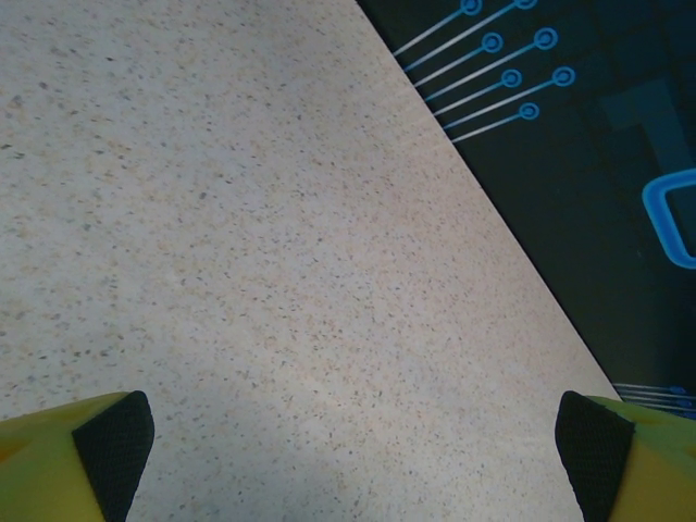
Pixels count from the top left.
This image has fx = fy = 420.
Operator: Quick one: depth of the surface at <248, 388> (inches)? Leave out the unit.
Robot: 11.0
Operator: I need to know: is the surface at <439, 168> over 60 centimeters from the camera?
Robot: Nope
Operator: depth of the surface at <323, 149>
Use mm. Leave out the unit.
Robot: 343
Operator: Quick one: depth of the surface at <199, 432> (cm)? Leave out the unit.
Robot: 25.8
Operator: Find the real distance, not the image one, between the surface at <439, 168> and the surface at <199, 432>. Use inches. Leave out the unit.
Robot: 13.0
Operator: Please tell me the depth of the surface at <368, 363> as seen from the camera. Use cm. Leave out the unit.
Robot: 35.0
